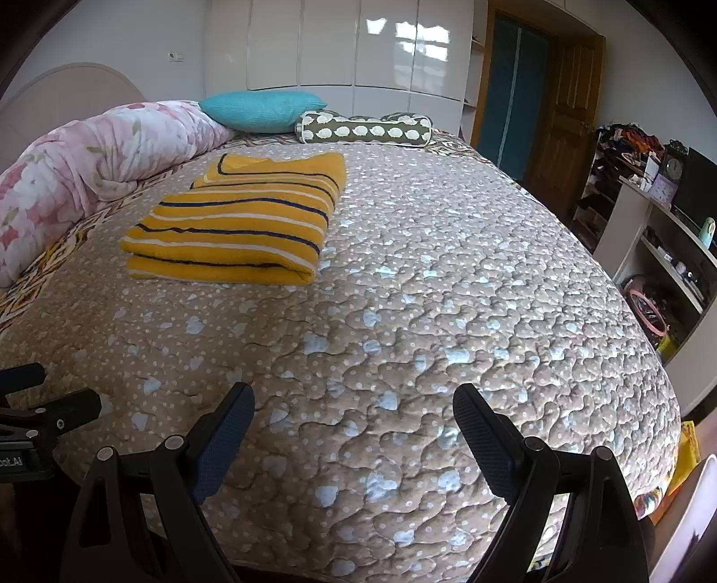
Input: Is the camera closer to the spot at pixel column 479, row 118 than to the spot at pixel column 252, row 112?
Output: no
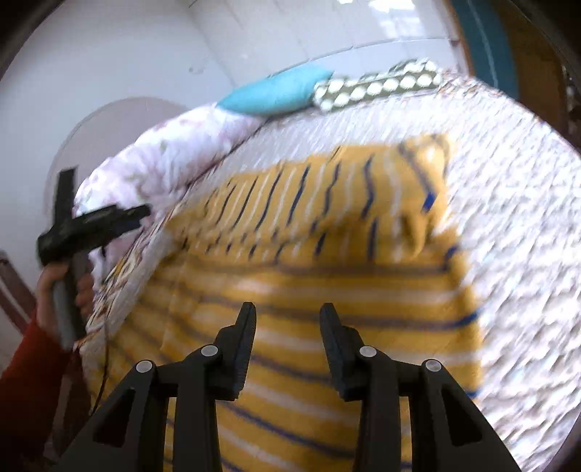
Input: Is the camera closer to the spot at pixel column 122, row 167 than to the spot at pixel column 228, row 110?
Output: yes
